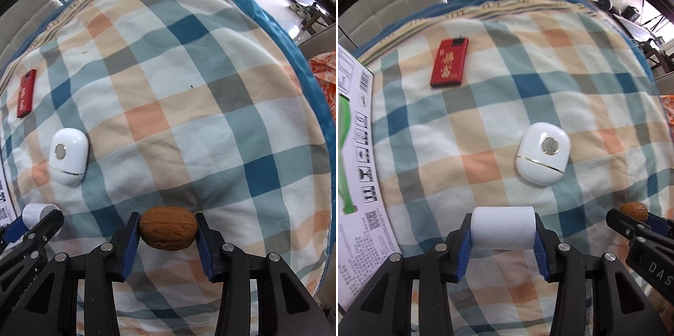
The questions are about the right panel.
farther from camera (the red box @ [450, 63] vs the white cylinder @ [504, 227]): the red box
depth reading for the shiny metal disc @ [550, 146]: 5.6 inches
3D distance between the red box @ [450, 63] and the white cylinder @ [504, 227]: 6.9 inches
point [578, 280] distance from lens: 2.0 inches
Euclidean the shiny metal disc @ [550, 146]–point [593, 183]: 2.8 inches
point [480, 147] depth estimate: 5.9 inches
